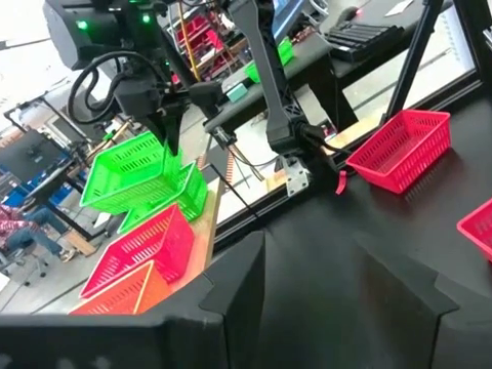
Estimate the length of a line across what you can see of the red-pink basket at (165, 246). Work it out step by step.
True size ≈ 16.9 cm
Edges: (87, 297), (192, 230)
Apparent size = sqrt((192 - 87)^2 + (297 - 230)^2) = 125 px
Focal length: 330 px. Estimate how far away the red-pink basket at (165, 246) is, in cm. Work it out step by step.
Depth = focal length * true size / apparent size = 330 * 16.9 / 125 = 44.6 cm
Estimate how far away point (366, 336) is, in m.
0.398
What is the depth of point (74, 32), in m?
0.376
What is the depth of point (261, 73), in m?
0.619
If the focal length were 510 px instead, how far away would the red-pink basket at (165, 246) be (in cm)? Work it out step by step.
Depth = focal length * true size / apparent size = 510 * 16.9 / 125 = 69.0 cm
